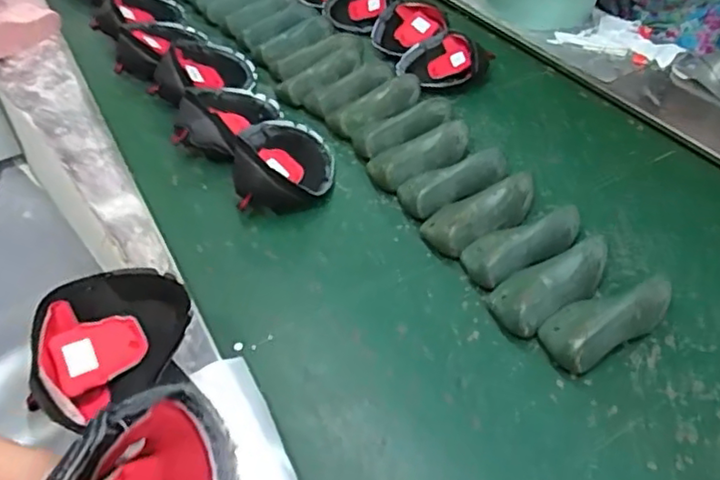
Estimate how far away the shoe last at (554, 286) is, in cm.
76.3
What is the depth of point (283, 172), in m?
0.871
